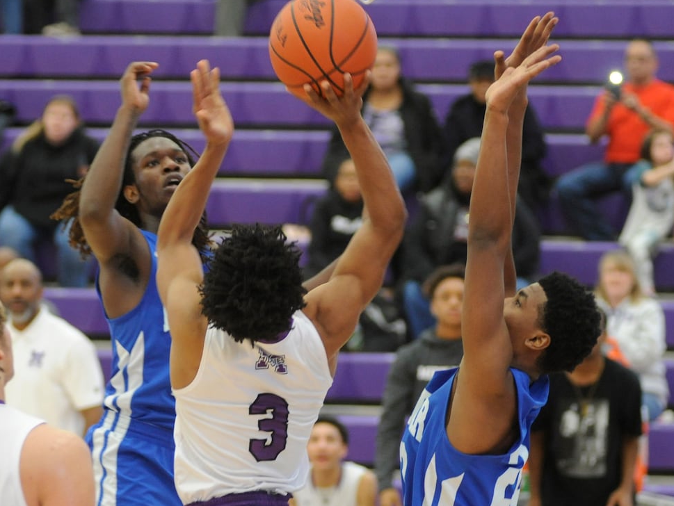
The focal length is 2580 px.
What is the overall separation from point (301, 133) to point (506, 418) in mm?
13570

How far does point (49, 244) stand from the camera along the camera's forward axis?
58.3ft

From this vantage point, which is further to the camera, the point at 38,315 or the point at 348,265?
the point at 38,315

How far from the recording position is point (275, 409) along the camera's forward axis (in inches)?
252

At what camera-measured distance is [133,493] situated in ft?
24.8

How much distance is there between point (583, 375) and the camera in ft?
38.9

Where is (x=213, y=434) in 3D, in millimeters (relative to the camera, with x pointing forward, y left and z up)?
(6368, 306, -448)

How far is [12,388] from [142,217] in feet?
14.6

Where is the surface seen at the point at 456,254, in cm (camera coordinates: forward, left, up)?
(1559, -72, -1)

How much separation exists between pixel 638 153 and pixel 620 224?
706mm

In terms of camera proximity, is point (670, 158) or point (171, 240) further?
point (670, 158)

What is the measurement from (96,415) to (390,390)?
1.42 metres

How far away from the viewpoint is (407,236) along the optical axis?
52.4 feet

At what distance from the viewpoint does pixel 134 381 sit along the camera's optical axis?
7.66 metres

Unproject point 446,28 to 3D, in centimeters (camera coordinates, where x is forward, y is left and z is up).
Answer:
(2138, -90, 186)

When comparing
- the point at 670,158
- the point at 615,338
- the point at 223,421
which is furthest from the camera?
the point at 670,158

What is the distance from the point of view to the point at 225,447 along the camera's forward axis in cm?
637

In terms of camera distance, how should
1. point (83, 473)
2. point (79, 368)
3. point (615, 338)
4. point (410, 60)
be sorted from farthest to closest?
point (410, 60), point (615, 338), point (79, 368), point (83, 473)

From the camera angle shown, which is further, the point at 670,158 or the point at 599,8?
the point at 599,8

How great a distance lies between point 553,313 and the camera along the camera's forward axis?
21.2ft

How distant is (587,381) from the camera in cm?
1187

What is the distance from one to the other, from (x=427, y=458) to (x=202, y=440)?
1.96 feet

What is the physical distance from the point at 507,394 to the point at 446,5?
49.5 ft
